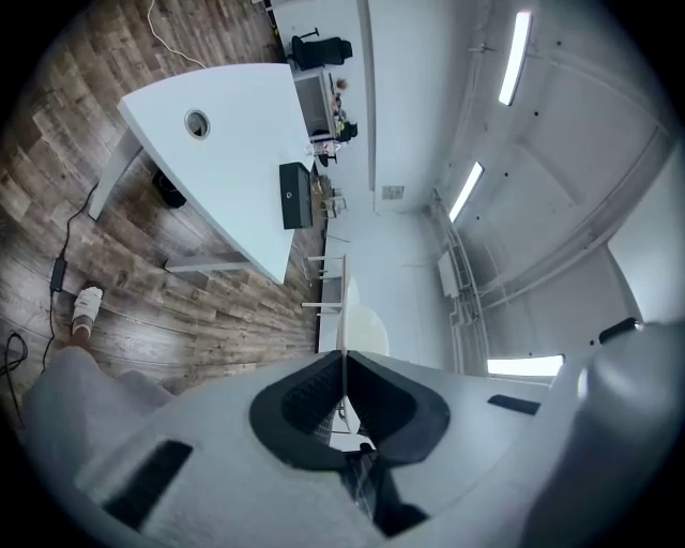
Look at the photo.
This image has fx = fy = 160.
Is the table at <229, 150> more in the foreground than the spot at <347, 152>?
yep
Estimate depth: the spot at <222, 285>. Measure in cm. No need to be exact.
104 centimetres
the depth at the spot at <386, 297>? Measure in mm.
3314 millimetres
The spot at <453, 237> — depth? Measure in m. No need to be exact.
3.02 metres
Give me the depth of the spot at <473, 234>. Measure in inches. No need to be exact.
105 inches
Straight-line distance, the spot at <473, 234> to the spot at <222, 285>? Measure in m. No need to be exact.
3.95 metres
